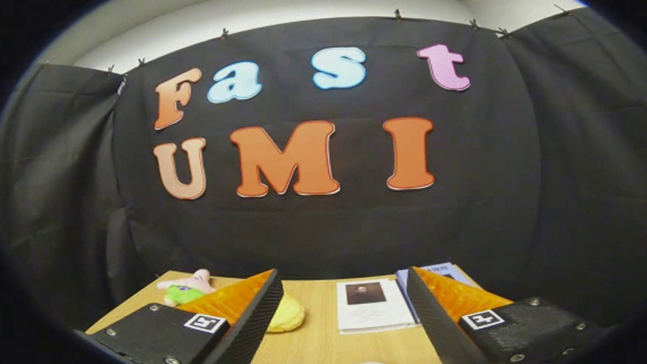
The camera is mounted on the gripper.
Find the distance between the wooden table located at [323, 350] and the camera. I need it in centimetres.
I'd say 38.0 cm.
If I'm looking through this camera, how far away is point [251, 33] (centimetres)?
Depth: 67.5 cm.
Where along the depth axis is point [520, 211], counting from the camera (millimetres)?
Approximately 669 mm.
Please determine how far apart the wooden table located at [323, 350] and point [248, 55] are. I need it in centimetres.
About 91.8 cm, straight-line.
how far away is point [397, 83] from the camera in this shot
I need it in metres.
Roughly 0.671 m from the viewpoint.
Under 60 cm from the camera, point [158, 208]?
no
